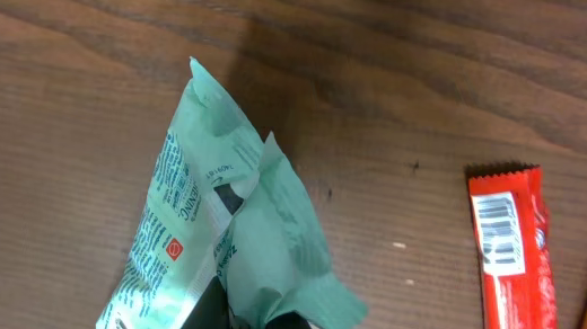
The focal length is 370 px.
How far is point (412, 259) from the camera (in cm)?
16.1
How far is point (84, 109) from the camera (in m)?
0.17
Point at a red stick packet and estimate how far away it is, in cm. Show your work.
Position in the image: (507, 204)
Endpoints: (482, 275), (550, 268)
Size in pixels = sqrt((550 - 482)**2 + (275 - 268)**2) = 68 px
Actual size ~ 2.7 cm
Depth = focal length * actual size / size in pixels = 370 * 2.7 / 68 = 14.7 cm
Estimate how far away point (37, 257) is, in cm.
17.7
